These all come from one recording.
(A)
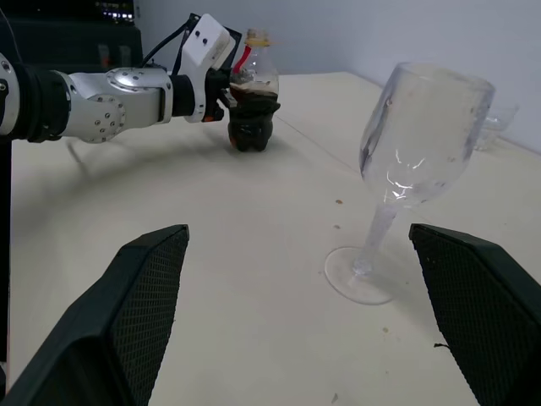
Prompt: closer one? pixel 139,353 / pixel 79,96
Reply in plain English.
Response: I'd say pixel 139,353.

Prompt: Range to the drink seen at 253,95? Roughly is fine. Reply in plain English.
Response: The depth is 0.41 m.

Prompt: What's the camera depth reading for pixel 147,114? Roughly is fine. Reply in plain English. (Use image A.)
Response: 0.37 m from the camera.

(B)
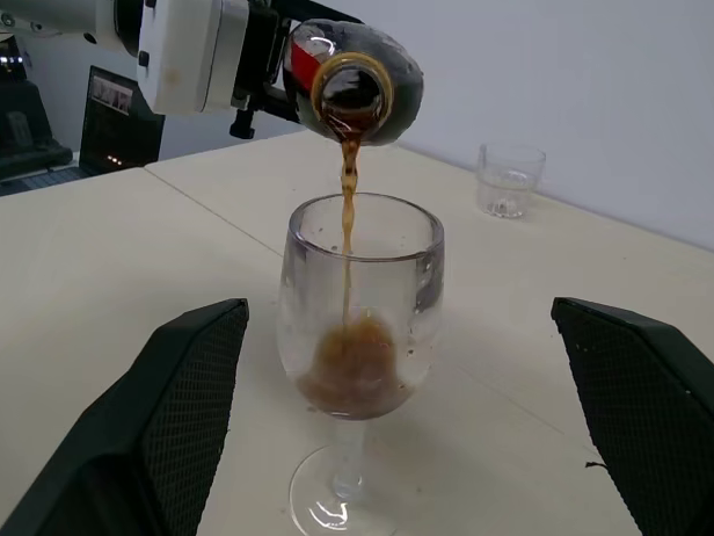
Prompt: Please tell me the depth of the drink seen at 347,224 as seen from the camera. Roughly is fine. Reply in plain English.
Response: Estimated at 0.18 m.

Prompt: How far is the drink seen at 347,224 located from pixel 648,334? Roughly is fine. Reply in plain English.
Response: That's roughly 0.12 m.

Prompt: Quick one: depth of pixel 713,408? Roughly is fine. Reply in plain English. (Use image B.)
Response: Roughly 0.06 m from the viewpoint.

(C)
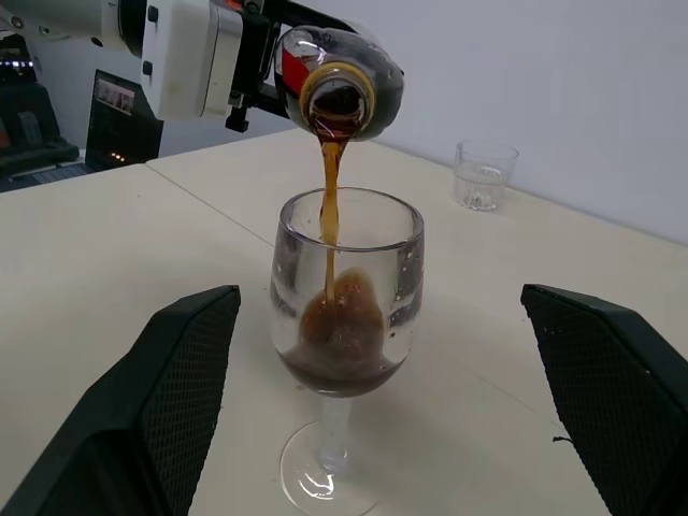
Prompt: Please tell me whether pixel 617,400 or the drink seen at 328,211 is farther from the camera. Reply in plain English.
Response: That would be the drink seen at 328,211.

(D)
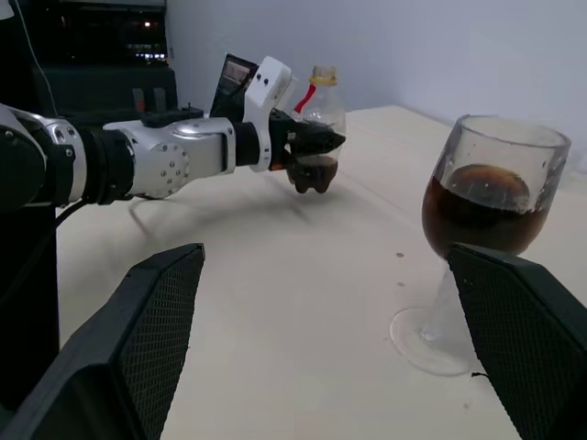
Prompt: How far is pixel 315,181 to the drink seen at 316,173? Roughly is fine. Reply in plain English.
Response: About 0.01 m apart.

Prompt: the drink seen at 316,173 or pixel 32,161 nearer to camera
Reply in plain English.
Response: It looks like pixel 32,161 is nearer.

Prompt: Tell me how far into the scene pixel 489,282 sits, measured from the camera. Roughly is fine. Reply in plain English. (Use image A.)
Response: Estimated at 0.07 m.

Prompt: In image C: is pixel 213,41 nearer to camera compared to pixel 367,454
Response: yes

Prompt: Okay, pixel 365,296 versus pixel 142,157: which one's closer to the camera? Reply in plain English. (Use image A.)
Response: Pixel 365,296 is in front.

